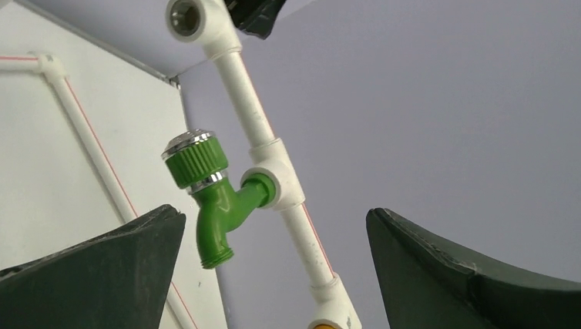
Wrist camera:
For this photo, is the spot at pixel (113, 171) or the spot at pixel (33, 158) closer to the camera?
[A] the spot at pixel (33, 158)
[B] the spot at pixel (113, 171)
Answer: A
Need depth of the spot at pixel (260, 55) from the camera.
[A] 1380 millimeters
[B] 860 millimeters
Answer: B
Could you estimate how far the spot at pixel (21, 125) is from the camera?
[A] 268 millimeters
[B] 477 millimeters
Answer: B
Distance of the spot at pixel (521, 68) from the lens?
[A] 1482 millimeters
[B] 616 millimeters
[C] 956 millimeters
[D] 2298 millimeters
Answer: B
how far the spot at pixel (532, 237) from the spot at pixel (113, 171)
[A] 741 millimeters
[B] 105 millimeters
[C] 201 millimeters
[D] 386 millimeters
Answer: A
